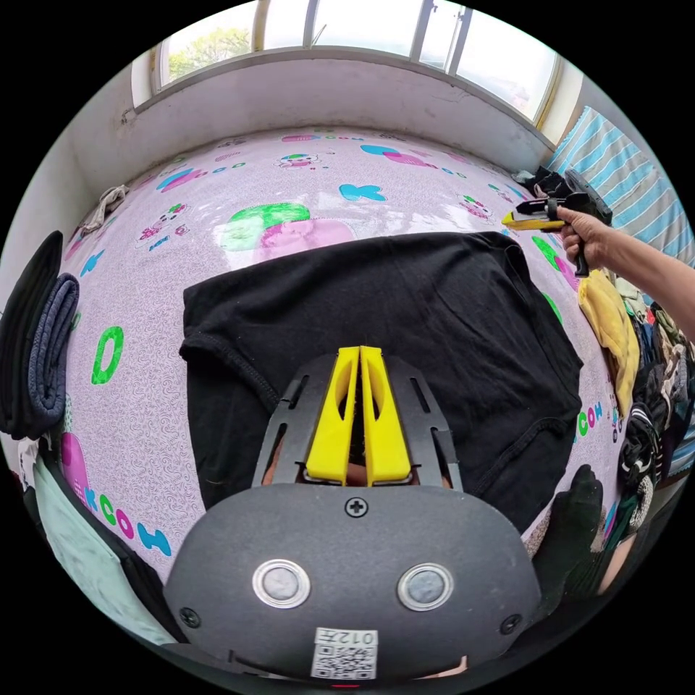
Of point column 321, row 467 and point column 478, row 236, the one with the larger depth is point column 478, row 236.
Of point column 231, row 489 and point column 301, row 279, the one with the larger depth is point column 301, row 279.
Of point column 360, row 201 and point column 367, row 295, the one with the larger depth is point column 360, row 201.
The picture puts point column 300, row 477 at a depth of 6.0 cm.
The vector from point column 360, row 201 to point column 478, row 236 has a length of 20.1 cm.
